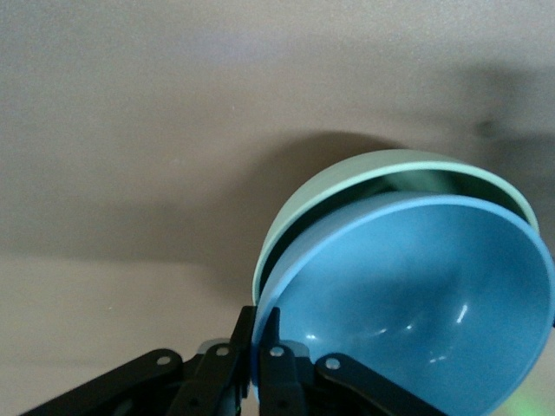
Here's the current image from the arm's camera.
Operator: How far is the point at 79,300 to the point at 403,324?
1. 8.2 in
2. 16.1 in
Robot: 1
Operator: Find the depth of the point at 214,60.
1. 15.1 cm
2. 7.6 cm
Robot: 1
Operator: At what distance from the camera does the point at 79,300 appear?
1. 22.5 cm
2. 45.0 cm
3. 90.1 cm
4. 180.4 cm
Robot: 1
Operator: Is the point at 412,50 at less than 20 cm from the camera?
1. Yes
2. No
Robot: 1
